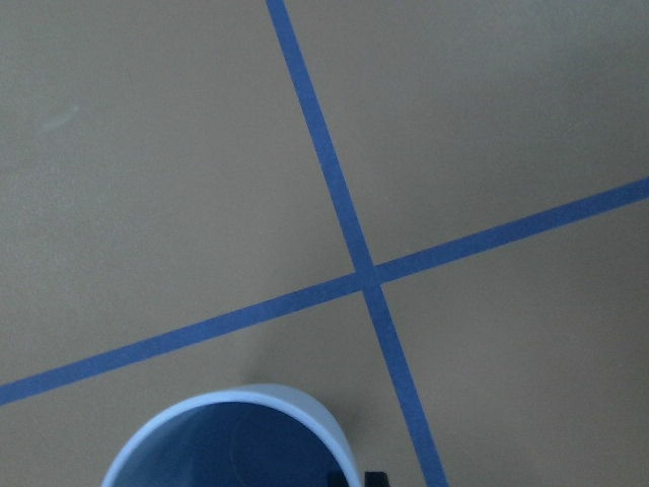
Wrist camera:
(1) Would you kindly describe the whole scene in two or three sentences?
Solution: The camera looks at a plain greyish-tan surface with two straight blue lines that cross each other. At the bottom, partly cut off by the edge of the photo, is a round, cup-like object with a pale rim and a dark blue inside. The lighting is rather dim.
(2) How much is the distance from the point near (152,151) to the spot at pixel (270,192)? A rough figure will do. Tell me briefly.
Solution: Around 7 cm, point to point.
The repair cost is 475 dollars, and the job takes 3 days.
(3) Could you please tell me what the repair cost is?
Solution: The repair cost is 475 dollars.
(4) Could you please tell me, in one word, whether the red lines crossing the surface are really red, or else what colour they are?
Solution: Blue
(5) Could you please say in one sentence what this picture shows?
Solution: It shows a round, cup-like object with a pale rim and a dark blue inside, near the bottom of a view of a greyish-tan surface crossed by blue lines.
